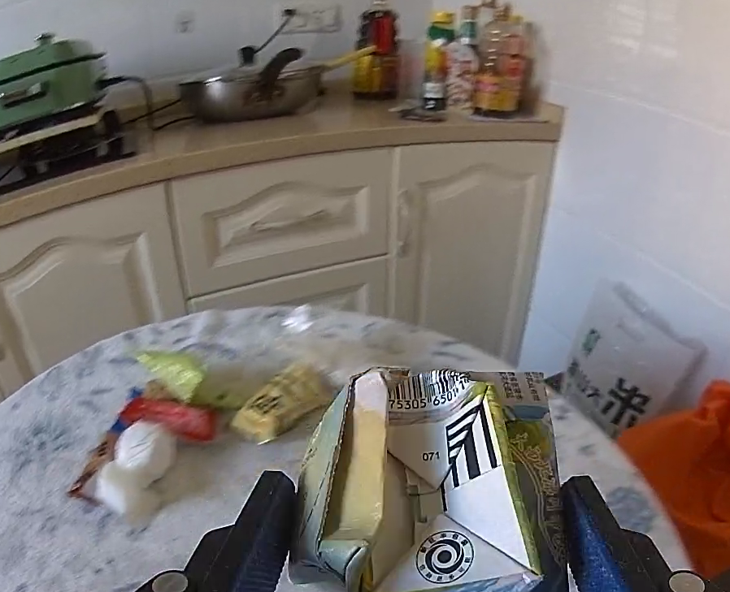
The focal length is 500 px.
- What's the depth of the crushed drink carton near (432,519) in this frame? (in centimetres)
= 9.0
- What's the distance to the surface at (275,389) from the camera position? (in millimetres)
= 350
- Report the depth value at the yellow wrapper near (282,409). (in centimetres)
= 33.7
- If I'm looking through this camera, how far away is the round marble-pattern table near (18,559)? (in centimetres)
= 23.7
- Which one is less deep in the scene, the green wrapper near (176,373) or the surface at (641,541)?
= surface at (641,541)
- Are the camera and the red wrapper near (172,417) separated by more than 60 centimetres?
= No.
